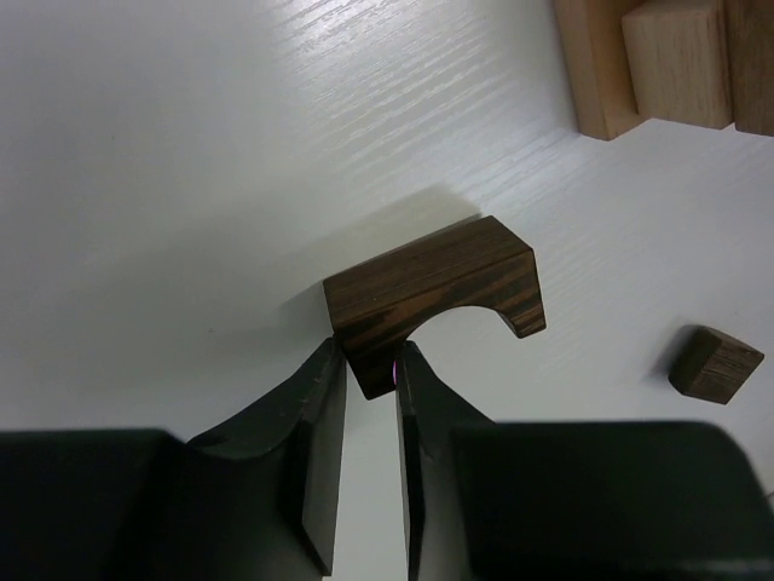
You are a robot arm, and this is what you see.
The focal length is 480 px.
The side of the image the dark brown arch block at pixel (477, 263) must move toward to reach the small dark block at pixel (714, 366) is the right.
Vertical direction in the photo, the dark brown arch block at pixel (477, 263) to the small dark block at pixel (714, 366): down.
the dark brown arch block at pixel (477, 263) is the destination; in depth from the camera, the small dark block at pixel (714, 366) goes closer
